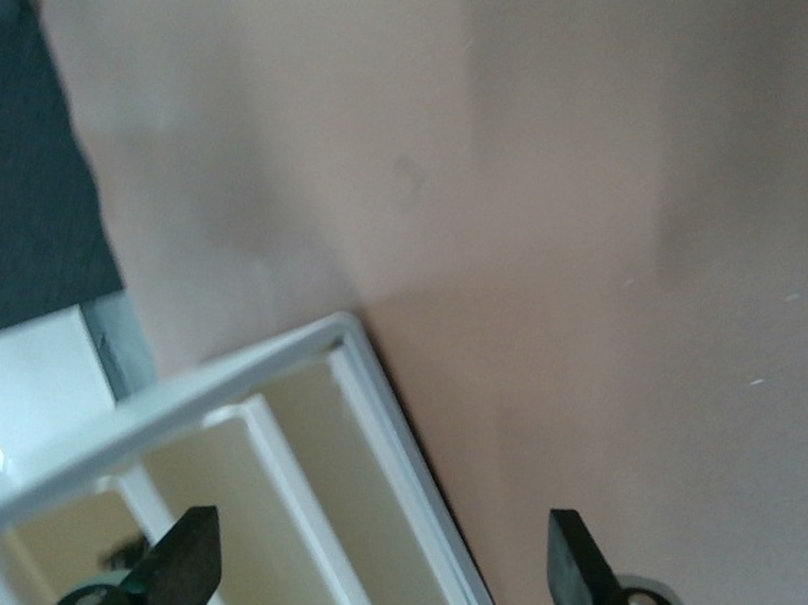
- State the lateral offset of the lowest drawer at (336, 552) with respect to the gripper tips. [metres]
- 0.040 m left
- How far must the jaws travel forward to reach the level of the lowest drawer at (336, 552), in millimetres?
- ~167 mm
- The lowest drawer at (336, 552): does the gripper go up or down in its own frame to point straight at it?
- down
